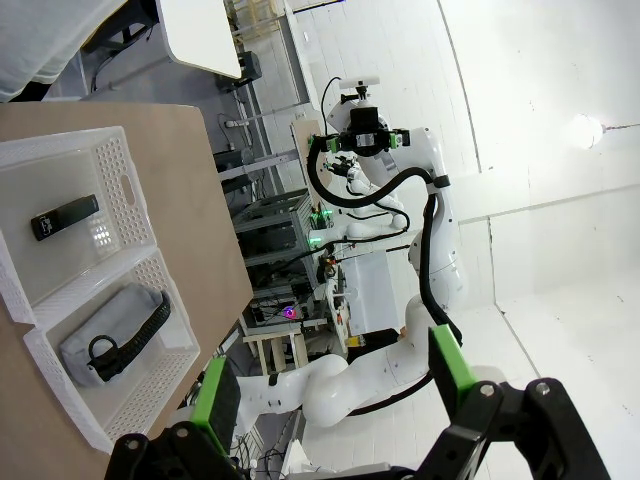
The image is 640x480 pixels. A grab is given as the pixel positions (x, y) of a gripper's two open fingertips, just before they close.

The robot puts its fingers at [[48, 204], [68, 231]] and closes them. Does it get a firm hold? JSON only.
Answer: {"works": true}

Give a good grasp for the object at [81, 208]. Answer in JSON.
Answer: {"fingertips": [[56, 201], [68, 233]]}

